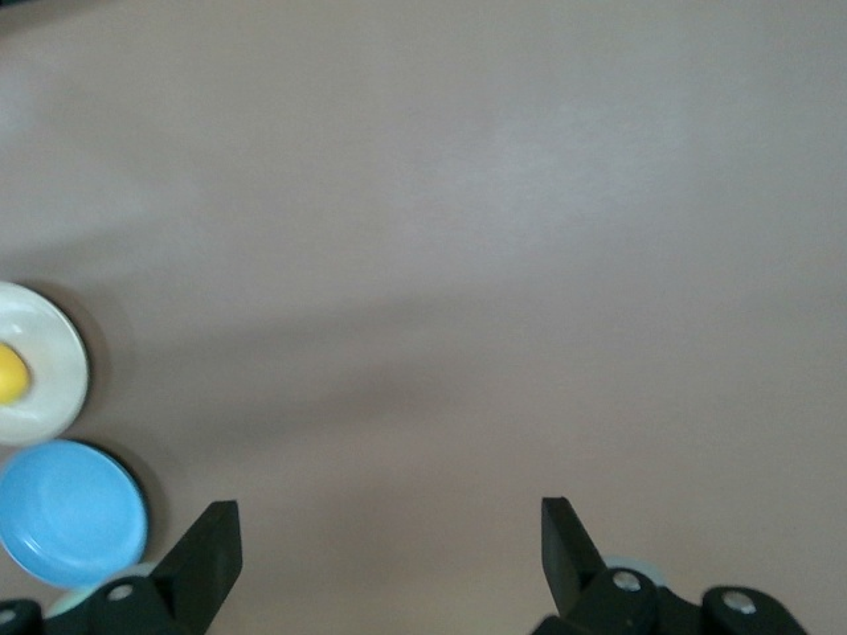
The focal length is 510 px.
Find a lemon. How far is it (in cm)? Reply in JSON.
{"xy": [9, 375], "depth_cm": 59.7}
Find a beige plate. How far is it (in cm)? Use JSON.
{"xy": [46, 352], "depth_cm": 62.0}
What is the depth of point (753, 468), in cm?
57.6
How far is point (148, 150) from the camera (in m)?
0.582
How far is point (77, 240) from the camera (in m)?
0.606
